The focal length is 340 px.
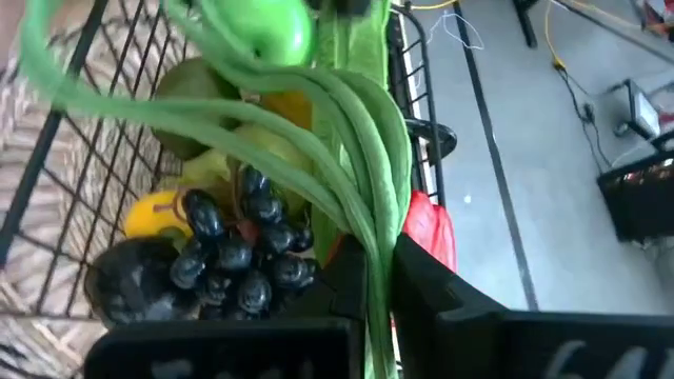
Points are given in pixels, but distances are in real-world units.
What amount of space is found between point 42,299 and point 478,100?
215.3 centimetres

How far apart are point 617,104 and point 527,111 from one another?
1.325m

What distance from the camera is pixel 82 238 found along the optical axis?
0.240m

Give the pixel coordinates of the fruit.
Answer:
[292,106]

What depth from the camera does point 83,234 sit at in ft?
0.791

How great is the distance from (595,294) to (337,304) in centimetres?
240.0

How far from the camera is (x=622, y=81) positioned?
3.064 meters

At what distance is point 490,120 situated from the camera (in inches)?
79.48

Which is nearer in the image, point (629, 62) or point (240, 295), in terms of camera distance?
point (240, 295)

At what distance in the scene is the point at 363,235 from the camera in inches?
3.70

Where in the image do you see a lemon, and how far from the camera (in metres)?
[153, 211], 0.197 metres

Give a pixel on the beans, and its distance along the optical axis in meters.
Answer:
[375, 262], 0.090 meters

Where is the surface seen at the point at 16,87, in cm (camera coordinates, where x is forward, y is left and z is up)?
(25.3, 24.5, 7.5)

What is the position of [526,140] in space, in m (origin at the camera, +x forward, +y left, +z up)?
(2.120, -1.133, 0.302)

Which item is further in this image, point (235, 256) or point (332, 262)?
point (235, 256)

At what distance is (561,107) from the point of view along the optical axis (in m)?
2.463

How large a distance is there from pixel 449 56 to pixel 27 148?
7.047 feet

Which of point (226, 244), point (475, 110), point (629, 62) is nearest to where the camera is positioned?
point (226, 244)

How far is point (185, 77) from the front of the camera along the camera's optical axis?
0.753 ft

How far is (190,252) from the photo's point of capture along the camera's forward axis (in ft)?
0.574
